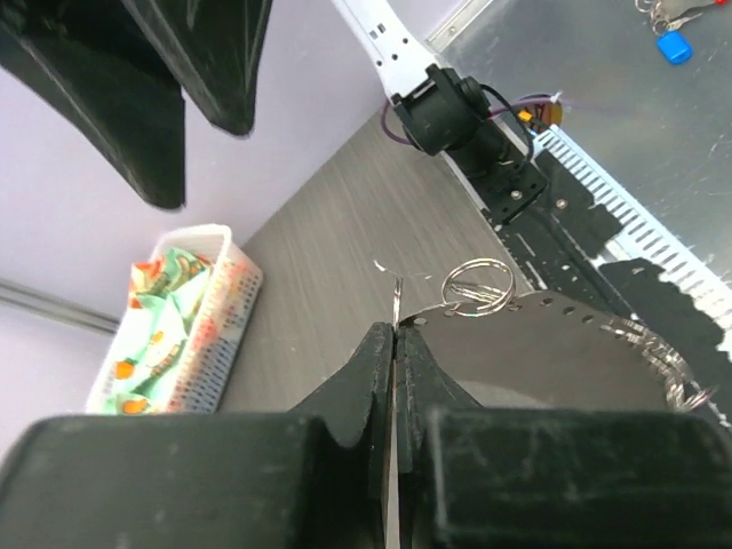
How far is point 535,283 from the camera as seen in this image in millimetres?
498

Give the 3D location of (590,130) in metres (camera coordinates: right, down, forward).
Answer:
(0.246, -0.157, 0.523)

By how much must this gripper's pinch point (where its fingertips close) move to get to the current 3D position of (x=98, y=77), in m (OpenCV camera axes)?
(-0.107, -0.092, 0.041)

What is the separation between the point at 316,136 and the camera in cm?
86.1

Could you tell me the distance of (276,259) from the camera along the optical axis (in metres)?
0.849

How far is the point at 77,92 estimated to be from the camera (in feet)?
0.589

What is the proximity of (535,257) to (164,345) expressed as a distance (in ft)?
1.954

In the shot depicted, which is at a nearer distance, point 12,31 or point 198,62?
point 198,62

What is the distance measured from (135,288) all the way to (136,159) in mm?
773

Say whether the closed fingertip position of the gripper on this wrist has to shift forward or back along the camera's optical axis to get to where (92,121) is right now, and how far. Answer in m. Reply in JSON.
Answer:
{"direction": "forward", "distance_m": 0.030}

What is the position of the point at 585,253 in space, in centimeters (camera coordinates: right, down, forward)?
(21.5, -2.1, 47.0)

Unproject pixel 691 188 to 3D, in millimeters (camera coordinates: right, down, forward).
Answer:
(294, -78, 424)

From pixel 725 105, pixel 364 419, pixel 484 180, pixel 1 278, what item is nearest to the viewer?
pixel 364 419

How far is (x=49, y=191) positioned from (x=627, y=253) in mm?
844

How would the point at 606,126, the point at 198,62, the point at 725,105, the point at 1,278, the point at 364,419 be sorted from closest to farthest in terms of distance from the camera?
1. the point at 364,419
2. the point at 198,62
3. the point at 725,105
4. the point at 606,126
5. the point at 1,278

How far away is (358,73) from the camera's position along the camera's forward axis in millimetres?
801

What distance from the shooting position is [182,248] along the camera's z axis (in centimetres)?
92.0

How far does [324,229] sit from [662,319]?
51.3 cm

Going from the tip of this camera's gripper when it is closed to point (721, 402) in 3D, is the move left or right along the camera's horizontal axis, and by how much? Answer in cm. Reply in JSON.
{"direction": "right", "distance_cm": 25.8}

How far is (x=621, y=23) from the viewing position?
0.549 meters

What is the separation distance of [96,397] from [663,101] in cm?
92.1

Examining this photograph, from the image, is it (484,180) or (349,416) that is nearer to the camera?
(349,416)

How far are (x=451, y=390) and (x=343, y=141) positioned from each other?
83.3 centimetres

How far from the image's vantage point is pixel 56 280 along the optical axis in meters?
0.943

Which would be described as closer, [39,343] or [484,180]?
[484,180]

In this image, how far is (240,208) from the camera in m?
0.925

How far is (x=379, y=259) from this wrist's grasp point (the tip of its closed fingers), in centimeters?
52.7
